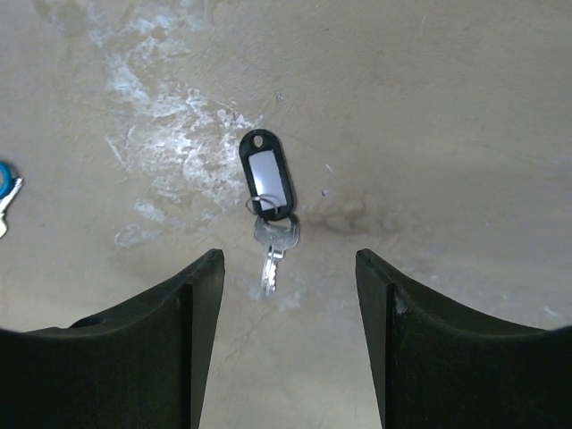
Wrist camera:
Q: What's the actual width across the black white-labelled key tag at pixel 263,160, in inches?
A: Roughly 0.9 inches
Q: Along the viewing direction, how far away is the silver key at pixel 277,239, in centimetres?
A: Roughly 19.5 centimetres
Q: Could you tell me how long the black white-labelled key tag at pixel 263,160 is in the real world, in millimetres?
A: Roughly 48 millimetres
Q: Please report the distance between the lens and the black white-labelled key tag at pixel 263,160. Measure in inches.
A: Roughly 7.2 inches
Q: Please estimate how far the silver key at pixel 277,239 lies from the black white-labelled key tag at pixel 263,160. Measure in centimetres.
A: Roughly 4.4 centimetres
